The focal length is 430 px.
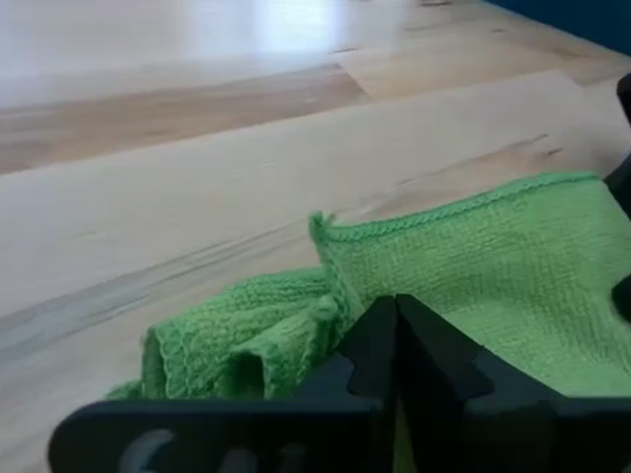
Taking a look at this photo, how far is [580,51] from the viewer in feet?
0.905

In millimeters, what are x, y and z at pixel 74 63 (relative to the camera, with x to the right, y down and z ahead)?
(-83, -60, 154)

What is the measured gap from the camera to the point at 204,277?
0.113 meters

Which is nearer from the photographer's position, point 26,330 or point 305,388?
point 305,388

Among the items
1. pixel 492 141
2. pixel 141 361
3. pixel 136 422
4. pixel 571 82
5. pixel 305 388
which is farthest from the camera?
pixel 571 82

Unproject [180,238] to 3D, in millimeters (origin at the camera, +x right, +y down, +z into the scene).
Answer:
(-36, 1, 119)

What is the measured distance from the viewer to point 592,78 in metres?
0.252

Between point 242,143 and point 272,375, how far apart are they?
8.3 centimetres

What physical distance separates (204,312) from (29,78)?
0.105m

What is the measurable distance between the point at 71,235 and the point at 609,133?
246 millimetres

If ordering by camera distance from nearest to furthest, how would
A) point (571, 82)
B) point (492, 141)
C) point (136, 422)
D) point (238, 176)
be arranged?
point (136, 422) → point (238, 176) → point (492, 141) → point (571, 82)

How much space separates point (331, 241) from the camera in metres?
0.117

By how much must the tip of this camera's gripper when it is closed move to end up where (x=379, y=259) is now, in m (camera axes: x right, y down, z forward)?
(-0.002, -0.014, 0.006)

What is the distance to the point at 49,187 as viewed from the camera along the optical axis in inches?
4.74

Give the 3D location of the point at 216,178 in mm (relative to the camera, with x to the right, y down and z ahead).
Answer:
(-30, -18, 135)

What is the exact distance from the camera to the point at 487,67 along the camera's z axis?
0.226 meters

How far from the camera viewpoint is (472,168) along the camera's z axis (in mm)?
167

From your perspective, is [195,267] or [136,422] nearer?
[136,422]

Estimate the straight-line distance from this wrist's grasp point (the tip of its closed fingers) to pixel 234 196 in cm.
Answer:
6.0

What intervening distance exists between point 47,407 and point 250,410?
2.91 inches

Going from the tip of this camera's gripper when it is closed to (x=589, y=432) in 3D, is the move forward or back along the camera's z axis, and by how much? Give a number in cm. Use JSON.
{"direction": "back", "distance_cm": 7.5}

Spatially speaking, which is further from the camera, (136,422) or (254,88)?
(254,88)

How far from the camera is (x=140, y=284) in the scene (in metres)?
0.108

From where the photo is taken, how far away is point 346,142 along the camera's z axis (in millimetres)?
159

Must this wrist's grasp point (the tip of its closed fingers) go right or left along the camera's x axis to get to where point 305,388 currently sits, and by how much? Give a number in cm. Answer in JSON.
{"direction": "left", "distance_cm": 2.1}

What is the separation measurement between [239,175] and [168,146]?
24 mm

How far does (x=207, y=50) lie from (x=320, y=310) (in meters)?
0.126
